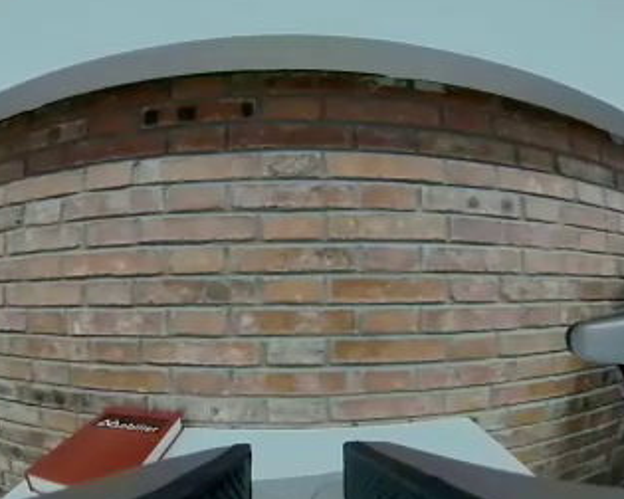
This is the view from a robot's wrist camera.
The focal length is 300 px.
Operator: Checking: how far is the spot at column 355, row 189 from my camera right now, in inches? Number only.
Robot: 21.7
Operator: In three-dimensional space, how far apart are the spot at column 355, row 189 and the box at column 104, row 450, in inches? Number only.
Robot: 24.1
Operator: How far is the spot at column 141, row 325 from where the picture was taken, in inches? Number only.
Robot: 19.5
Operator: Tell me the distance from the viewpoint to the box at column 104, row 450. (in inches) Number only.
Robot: 13.0
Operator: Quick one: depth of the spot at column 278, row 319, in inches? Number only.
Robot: 20.4
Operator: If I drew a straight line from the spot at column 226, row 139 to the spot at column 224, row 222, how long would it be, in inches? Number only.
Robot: 6.2
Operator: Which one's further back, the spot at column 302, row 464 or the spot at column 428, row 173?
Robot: spot at column 428, row 173
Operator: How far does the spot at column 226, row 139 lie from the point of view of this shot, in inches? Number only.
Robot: 21.3
